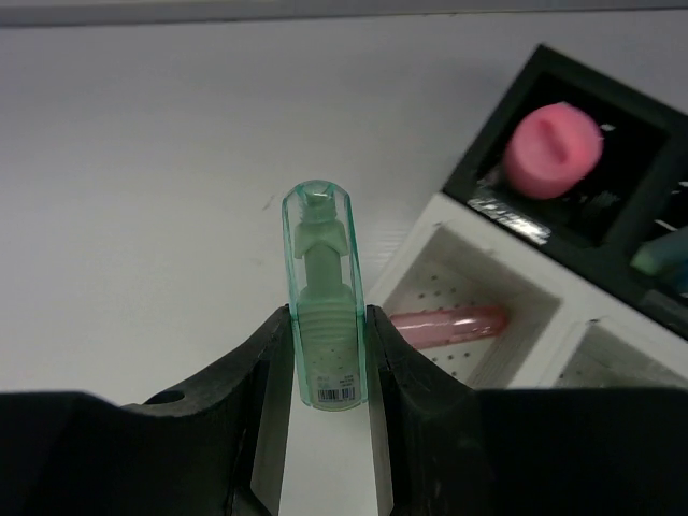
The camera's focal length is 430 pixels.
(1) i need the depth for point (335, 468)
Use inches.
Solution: roughly 13.1 inches
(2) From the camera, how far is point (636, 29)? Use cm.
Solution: roughly 37.2 centimetres
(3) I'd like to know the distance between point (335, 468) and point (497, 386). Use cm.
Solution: roughly 16.5 centimetres
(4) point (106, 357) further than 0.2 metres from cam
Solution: yes
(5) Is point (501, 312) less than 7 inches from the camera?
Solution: no
